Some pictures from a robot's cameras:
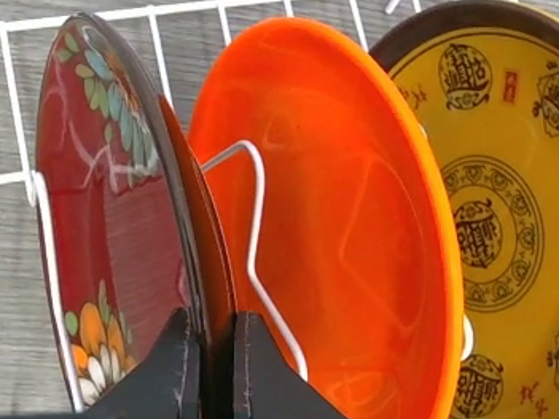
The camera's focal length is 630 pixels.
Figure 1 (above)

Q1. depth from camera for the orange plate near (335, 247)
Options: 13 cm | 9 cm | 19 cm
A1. 19 cm

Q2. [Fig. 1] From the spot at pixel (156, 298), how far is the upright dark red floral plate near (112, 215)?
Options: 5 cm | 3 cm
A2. 3 cm

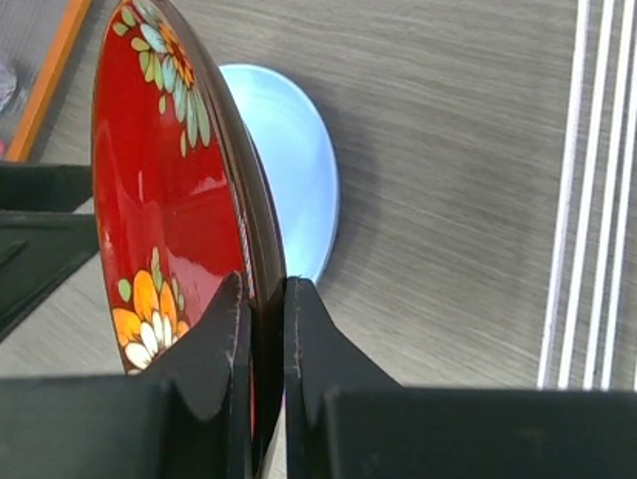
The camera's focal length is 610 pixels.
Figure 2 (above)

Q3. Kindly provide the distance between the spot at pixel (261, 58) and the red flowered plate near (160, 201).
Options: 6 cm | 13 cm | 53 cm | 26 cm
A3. 26 cm

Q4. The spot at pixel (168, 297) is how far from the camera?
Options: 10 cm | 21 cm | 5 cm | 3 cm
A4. 21 cm

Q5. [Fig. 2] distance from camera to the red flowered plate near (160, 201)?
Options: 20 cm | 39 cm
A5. 20 cm

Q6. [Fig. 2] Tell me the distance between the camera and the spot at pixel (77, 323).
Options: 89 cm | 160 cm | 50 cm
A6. 50 cm

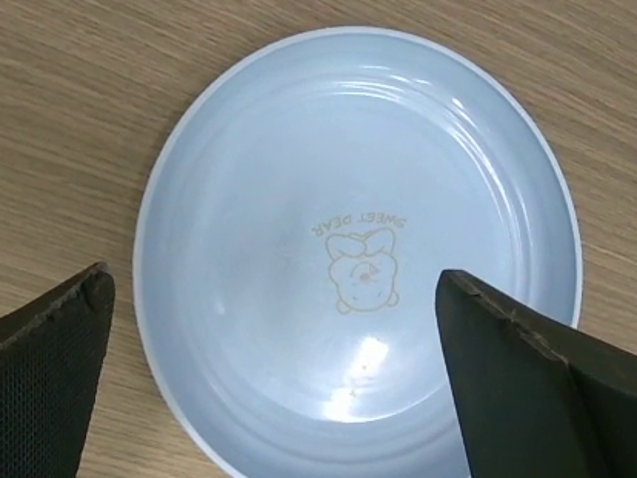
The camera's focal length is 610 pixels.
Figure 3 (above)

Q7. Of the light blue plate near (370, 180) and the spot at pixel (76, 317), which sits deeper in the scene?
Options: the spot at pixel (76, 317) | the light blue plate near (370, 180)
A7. the light blue plate near (370, 180)

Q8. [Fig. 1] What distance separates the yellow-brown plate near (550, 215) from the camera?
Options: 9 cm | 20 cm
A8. 20 cm

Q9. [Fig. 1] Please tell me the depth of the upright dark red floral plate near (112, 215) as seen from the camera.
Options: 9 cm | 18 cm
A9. 18 cm

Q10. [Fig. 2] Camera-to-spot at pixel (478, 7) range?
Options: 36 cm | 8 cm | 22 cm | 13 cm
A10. 36 cm

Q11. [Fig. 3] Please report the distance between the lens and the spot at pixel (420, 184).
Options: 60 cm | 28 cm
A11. 28 cm

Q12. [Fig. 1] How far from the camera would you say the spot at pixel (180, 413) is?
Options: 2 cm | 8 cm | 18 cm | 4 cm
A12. 8 cm

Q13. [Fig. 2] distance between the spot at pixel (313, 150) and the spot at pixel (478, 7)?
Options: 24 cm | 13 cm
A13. 13 cm

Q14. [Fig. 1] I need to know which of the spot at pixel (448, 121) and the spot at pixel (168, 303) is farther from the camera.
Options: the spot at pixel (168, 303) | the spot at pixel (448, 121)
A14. the spot at pixel (448, 121)

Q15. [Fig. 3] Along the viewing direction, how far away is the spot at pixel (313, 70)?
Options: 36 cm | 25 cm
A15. 25 cm

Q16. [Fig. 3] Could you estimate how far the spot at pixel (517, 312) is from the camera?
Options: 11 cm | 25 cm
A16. 11 cm

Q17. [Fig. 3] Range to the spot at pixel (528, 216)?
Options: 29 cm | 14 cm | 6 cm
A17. 29 cm

